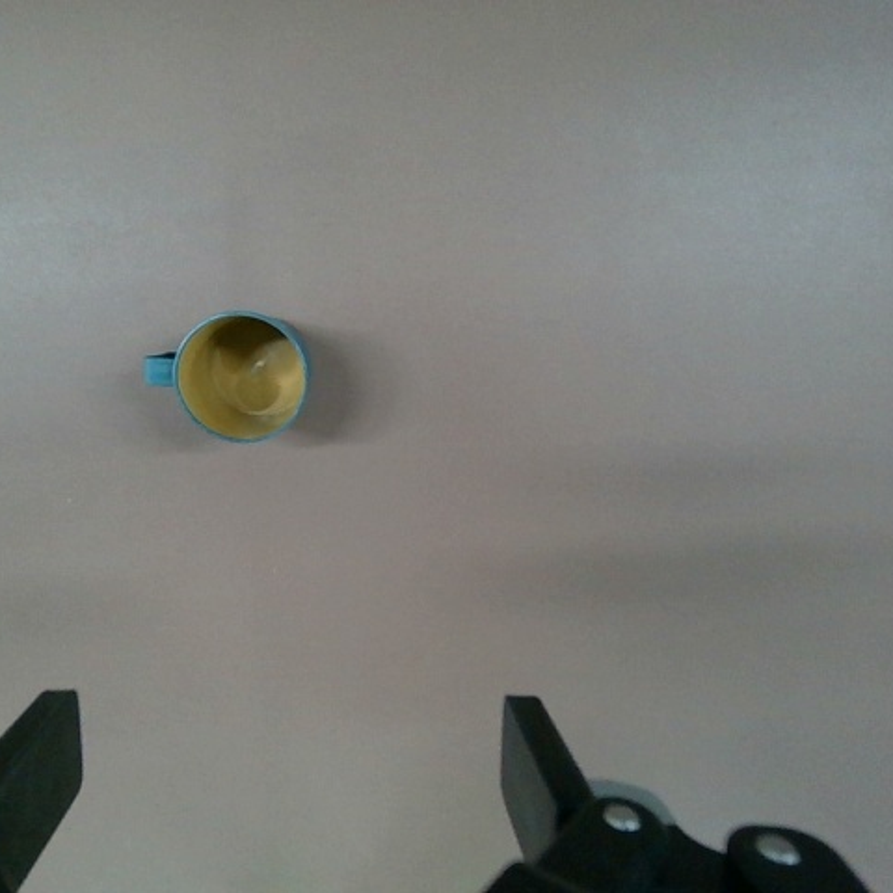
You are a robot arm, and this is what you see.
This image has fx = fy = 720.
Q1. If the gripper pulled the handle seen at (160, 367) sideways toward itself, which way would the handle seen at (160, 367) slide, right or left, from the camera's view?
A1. Right

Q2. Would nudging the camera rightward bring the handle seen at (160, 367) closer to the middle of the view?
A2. No

